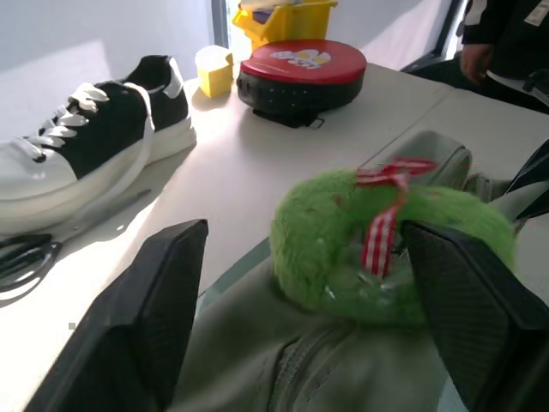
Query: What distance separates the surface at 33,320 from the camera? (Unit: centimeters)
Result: about 26.5 centimeters
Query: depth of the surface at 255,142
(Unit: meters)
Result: about 0.473 meters
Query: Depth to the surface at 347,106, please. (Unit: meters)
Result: about 0.563 meters
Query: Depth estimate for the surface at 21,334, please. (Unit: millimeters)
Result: about 257 millimeters
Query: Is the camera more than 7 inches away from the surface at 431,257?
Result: no
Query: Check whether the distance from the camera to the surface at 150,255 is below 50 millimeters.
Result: no
